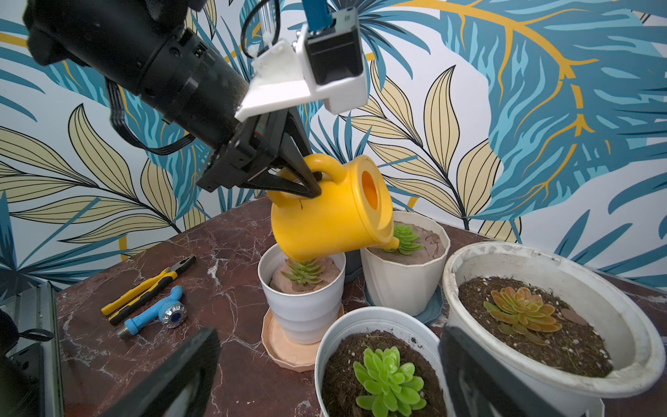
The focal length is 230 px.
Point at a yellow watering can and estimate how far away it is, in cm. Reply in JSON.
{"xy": [326, 223], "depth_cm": 24.2}
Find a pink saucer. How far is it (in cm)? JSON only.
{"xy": [277, 342], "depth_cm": 37.0}
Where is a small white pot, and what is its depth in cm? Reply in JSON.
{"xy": [303, 310], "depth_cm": 30.4}
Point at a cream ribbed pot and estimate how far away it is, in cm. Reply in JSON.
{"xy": [407, 277], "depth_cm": 32.0}
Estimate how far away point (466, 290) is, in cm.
30.6
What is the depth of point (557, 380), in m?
0.180
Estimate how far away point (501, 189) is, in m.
0.525
